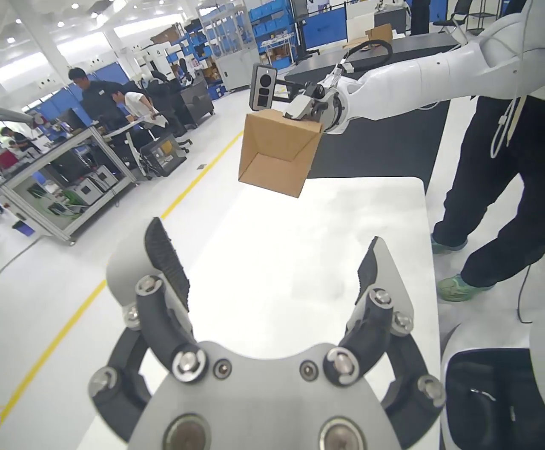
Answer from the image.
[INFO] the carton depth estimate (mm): 234
